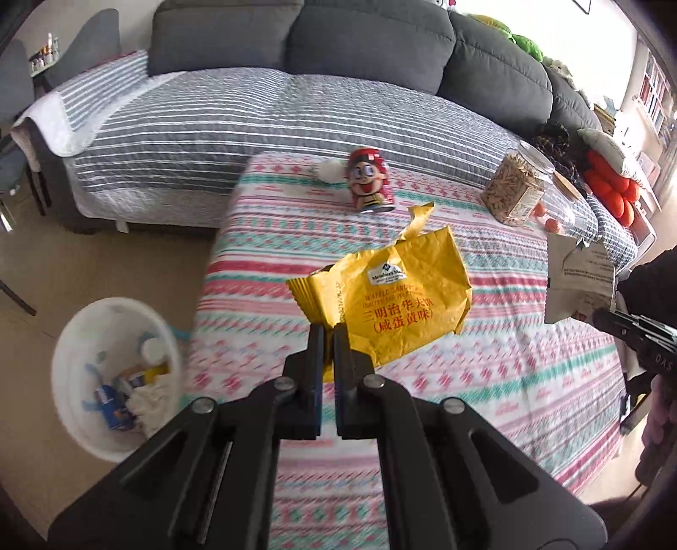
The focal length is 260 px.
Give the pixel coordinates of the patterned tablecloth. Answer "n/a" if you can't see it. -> <486, 380>
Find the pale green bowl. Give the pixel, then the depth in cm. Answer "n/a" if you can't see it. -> n/a
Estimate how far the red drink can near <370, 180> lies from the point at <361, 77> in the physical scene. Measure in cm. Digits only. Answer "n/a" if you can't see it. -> 66.2
